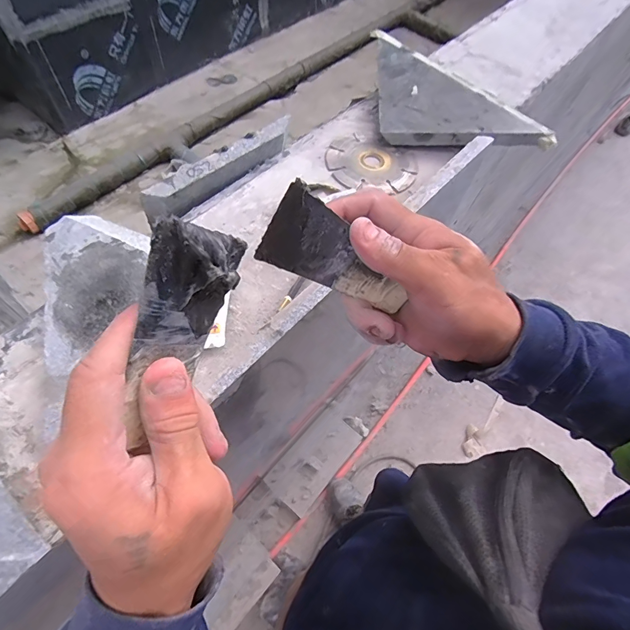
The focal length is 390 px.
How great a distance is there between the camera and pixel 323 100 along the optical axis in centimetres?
226.9

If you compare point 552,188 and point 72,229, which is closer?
point 72,229

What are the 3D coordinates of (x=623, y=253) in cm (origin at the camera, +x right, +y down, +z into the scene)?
(147.7, -29.4, 186.7)

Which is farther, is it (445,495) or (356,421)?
(356,421)

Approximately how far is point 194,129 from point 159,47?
0.505 meters

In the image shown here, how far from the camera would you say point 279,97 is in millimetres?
2259

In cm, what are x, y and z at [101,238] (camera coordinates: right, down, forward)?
(-19.4, -6.9, 35.5)

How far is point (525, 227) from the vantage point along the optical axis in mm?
1874

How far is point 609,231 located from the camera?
6.292 feet

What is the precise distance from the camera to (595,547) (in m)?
0.231

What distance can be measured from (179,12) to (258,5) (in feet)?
1.829

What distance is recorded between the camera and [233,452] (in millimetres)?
1257

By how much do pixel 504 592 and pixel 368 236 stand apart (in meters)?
0.217

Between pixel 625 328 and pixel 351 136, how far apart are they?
1.570 m

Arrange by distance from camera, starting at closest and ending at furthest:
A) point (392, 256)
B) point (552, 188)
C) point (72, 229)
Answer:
point (392, 256), point (72, 229), point (552, 188)

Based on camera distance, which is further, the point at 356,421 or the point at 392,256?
the point at 356,421

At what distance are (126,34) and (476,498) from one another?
243.2 centimetres

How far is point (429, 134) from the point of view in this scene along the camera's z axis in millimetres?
462

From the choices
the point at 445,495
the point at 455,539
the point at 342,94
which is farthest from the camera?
the point at 342,94

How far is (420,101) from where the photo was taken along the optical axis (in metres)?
0.476

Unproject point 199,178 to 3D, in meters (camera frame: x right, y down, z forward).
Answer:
(-0.117, -0.139, 0.396)

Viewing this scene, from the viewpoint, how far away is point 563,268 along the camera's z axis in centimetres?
182.8

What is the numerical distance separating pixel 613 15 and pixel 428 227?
81.4cm
